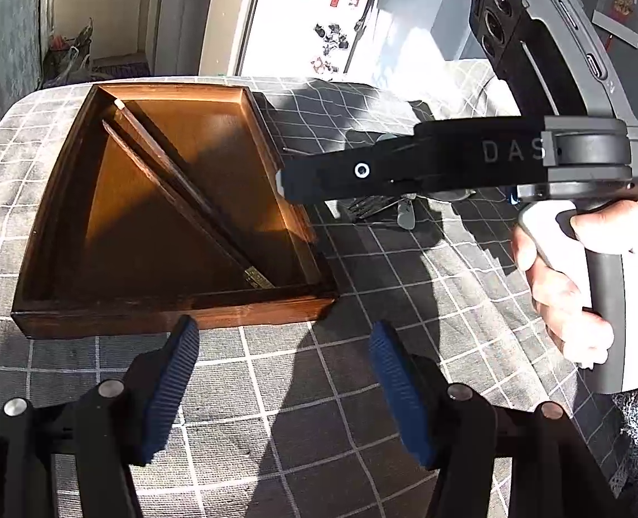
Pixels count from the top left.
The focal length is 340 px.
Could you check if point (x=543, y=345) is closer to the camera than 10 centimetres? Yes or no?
no
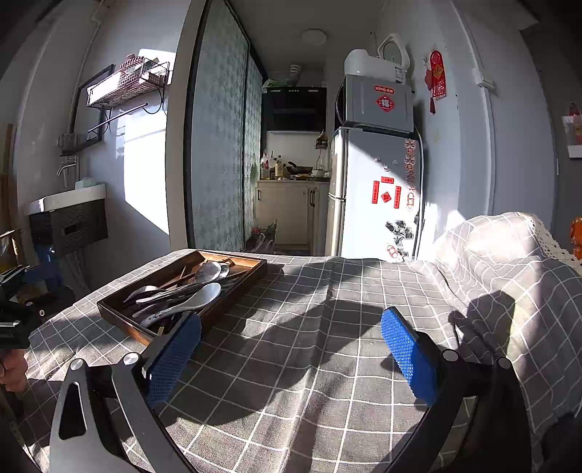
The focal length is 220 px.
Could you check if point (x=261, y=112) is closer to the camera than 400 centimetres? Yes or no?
yes
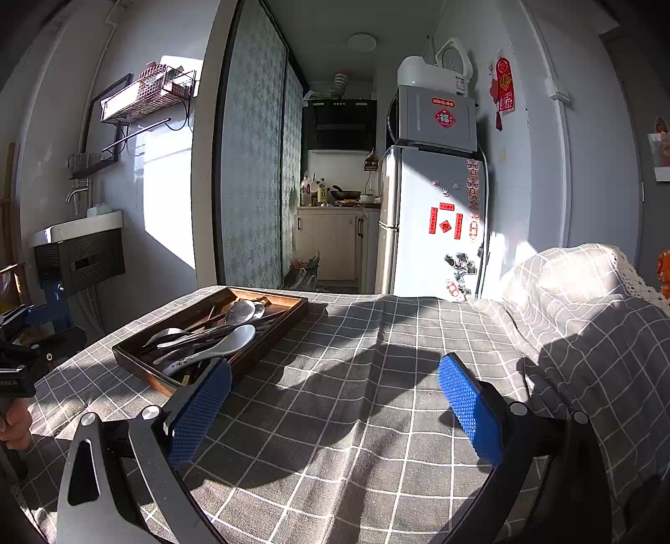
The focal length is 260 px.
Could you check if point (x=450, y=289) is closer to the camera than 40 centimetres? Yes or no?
no
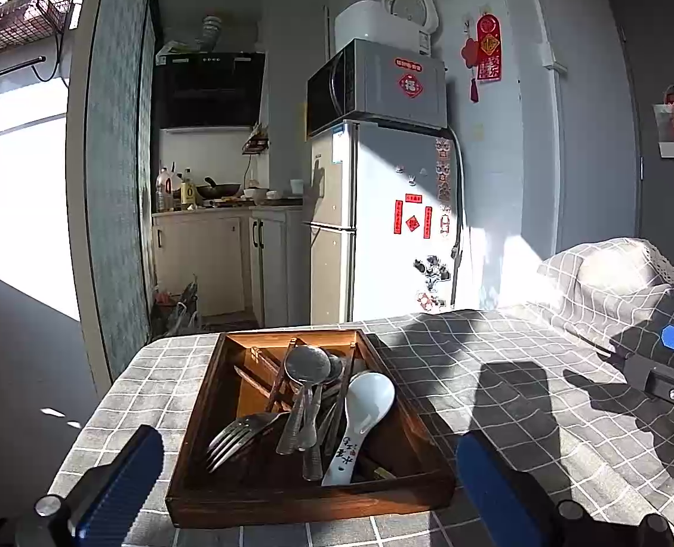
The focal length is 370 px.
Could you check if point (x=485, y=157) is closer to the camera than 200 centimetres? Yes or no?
yes
